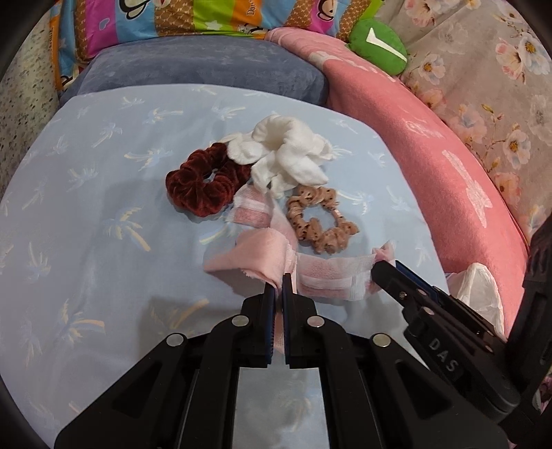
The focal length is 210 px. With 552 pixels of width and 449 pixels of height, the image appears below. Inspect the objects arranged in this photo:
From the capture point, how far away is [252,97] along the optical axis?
297mm

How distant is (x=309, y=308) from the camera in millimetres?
87

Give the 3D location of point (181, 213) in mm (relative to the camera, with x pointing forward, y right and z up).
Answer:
(170, -86, 11)

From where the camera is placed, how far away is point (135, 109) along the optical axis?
218 mm

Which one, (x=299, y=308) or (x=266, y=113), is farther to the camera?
(x=266, y=113)

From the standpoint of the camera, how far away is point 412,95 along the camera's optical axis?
684mm

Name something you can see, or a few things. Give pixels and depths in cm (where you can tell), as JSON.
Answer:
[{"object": "light blue palm-print sheet", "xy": [103, 207], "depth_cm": 14.5}, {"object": "green plush", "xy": [375, 45]}, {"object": "striped cartoon pillow", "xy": [207, 18]}, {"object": "dark red velvet scrunchie", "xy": [203, 181]}, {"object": "pink-and-white cloth", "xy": [321, 276], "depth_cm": 14.7}, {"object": "tan dotted scrunchie", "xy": [321, 221]}]

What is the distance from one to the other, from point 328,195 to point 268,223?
2.96 inches

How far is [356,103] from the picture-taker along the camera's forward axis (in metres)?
0.478

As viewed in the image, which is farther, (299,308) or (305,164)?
(305,164)

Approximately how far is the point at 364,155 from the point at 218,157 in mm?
235

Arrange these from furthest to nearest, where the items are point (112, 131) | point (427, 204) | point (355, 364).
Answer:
point (427, 204)
point (112, 131)
point (355, 364)

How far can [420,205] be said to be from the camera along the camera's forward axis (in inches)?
16.04

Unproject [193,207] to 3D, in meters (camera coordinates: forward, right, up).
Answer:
(0.157, -0.069, 0.015)

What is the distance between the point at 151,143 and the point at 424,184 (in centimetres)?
50.3

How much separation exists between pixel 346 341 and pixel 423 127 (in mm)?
607

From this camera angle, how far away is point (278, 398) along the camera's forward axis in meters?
0.120

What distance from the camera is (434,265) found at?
245 millimetres
